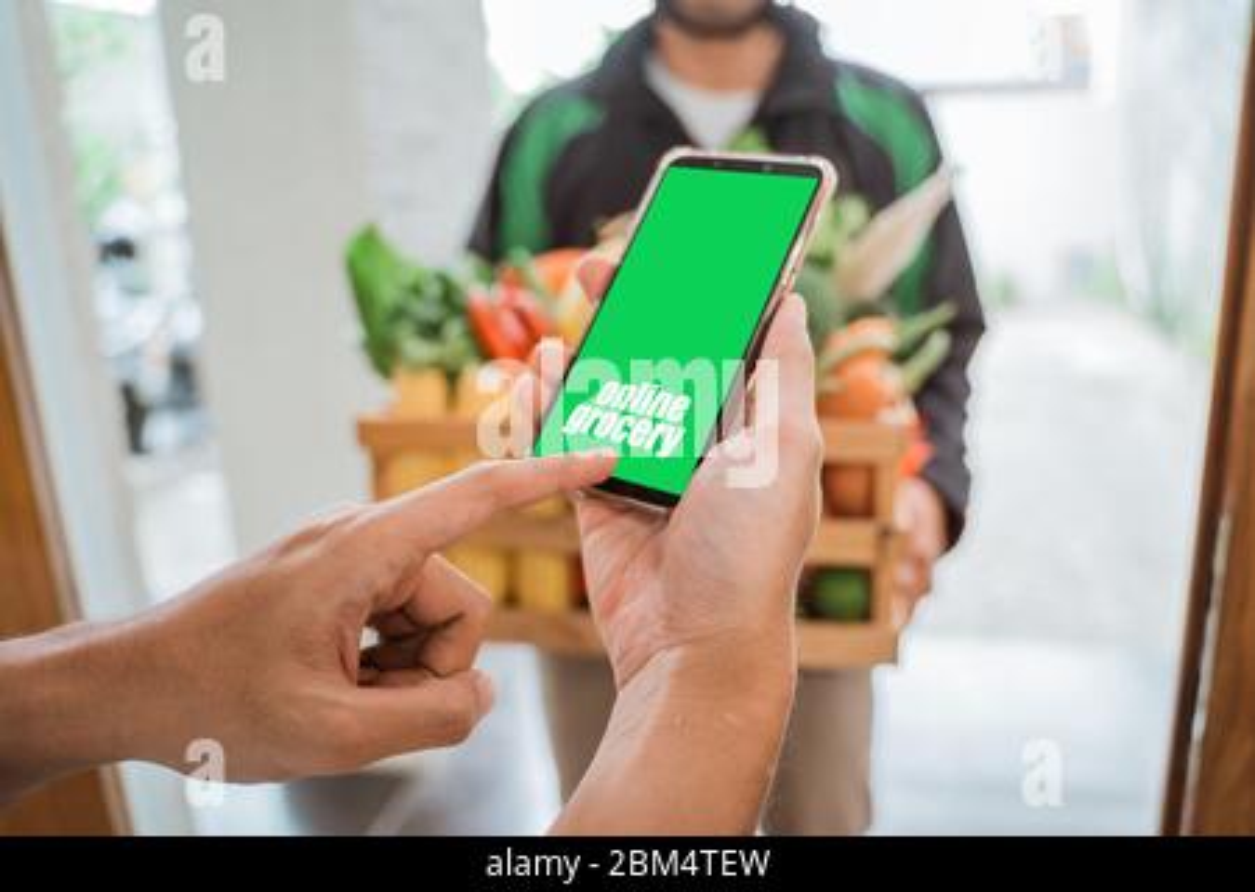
**Question:** Give the depth of the smartphone at pixel (x=684, y=316) relative to the camera. No need to be exact.
**Answer:** 62 cm

**Question:** Has pixel (x=938, y=12) got more than 90 cm of space between it and the camera? Reply YES or NO.
**Answer:** NO

**Question:** i need the depth for pixel (x=871, y=642)
No need to be exact.
**Answer:** 70 cm

**Question:** Depth of pixel (x=263, y=609) from the viewer? No need to be exact.
**Answer:** 58 cm

**Question:** depth from camera for pixel (x=235, y=662)
No need to be exact.
**Answer:** 59 cm

